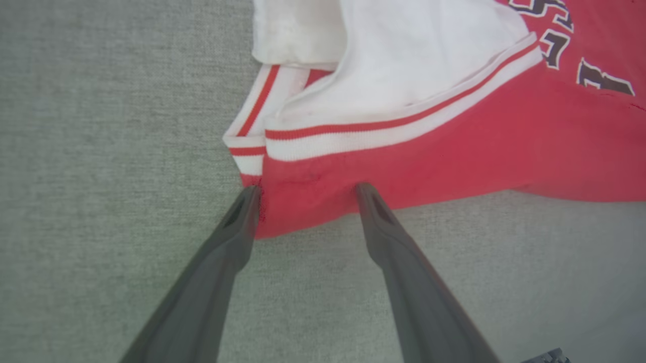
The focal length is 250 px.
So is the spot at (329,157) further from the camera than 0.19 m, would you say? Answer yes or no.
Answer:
No
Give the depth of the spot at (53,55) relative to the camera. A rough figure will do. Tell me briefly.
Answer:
Roughly 0.10 m from the viewpoint.
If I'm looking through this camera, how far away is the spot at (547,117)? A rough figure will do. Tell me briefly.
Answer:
The spot at (547,117) sits about 0.16 m away.
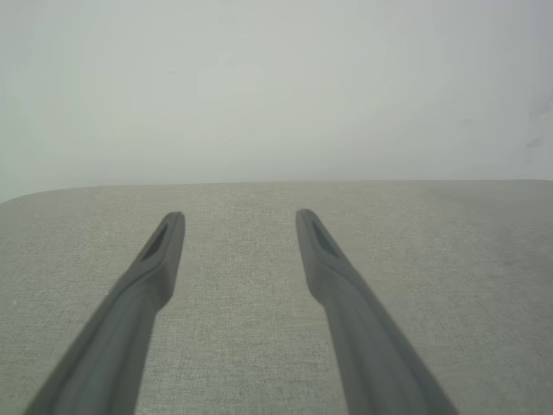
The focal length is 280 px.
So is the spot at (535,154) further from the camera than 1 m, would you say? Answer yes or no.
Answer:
No
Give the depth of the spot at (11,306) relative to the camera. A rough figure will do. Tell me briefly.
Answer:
Roughly 0.24 m from the viewpoint.
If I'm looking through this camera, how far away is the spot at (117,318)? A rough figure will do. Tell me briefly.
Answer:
The spot at (117,318) sits about 0.06 m away.
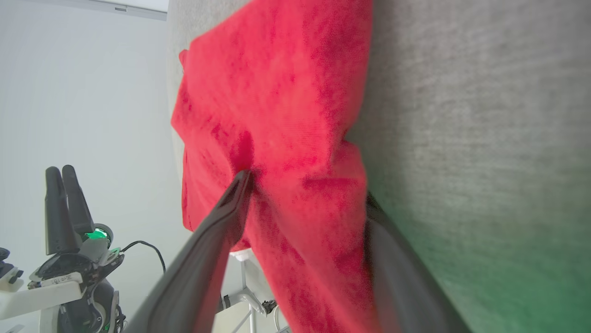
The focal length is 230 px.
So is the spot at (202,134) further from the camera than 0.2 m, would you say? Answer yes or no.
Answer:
No
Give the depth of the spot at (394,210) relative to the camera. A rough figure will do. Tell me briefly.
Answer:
Roughly 0.08 m from the viewpoint.
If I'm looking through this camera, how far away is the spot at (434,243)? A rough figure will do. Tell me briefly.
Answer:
The spot at (434,243) sits about 0.07 m away.
